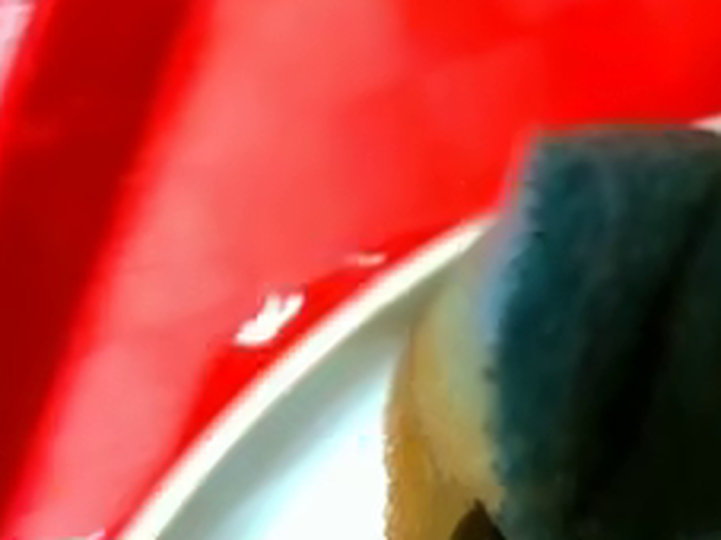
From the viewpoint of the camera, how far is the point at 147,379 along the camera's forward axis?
11.4 cm

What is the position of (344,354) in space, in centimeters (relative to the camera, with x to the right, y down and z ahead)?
(-0.1, 0.9, 11.0)

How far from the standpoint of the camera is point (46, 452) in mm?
116

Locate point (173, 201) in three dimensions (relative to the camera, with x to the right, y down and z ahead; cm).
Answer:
(-1.8, -0.7, 11.1)

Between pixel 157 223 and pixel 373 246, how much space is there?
22mm

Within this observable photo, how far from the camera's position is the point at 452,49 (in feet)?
0.35

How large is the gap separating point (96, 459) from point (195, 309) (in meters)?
0.02

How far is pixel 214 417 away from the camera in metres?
0.12

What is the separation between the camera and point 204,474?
114 mm

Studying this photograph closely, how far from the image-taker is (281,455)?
0.11 m

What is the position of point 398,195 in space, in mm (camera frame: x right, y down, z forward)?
(4, -8, 110)

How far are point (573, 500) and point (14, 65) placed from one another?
65 mm

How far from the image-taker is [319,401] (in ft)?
0.37

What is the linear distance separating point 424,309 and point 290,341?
0.59 inches

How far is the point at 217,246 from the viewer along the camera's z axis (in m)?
0.11

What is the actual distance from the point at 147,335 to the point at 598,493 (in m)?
0.06

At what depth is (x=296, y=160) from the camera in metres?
0.11
